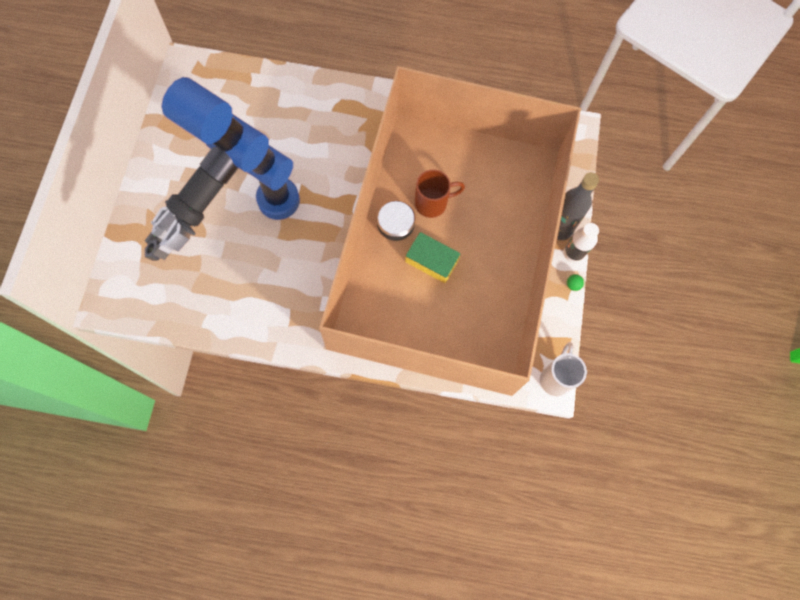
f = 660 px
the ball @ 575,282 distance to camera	1.42 m
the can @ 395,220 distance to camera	1.45 m
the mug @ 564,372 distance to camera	1.39 m
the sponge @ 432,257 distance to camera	1.42 m
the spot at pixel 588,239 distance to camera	1.37 m
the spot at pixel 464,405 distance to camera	2.17 m
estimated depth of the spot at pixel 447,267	1.42 m
